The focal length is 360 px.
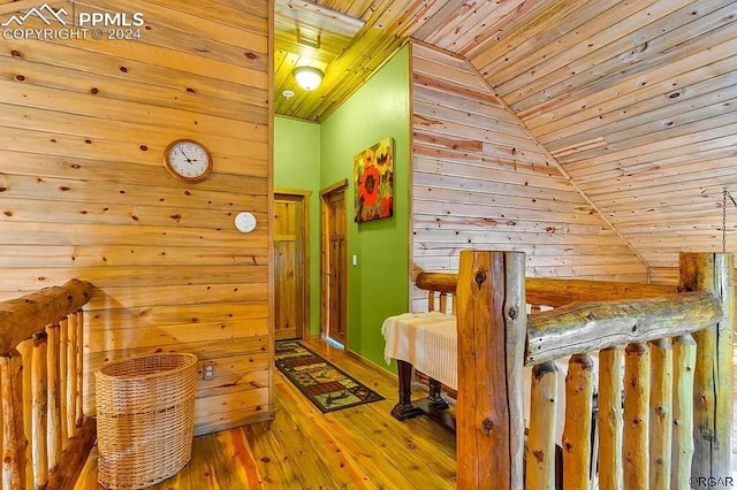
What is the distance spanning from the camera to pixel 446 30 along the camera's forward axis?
304 cm

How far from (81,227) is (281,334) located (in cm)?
305

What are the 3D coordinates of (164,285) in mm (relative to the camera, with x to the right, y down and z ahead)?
(-1269, 254, 2254)

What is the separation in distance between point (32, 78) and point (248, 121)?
1123mm

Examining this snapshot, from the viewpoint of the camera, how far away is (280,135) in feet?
15.6

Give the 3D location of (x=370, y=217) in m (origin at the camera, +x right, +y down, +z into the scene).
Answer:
(0.02, -0.27, 3.68)

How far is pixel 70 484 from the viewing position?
5.22 ft

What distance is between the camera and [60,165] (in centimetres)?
202

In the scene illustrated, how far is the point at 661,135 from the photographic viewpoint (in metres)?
3.10

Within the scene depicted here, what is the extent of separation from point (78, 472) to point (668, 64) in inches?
175

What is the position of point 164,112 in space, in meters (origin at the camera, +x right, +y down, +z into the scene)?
(-1.27, -0.82, 2.25)

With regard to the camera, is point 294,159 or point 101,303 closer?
point 101,303

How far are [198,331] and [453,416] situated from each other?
1.77 metres

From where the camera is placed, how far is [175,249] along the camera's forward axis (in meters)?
2.29

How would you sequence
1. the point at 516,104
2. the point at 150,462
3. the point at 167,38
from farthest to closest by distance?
the point at 516,104
the point at 167,38
the point at 150,462

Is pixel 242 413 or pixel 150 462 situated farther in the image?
pixel 242 413

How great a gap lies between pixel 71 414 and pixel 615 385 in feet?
8.18

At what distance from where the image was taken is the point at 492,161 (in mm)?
3551

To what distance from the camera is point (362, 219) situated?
3832 millimetres

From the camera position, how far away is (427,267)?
3.19 metres

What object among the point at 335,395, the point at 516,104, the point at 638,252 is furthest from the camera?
the point at 638,252

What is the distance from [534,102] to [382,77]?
4.86 ft

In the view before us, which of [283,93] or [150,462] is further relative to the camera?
[283,93]
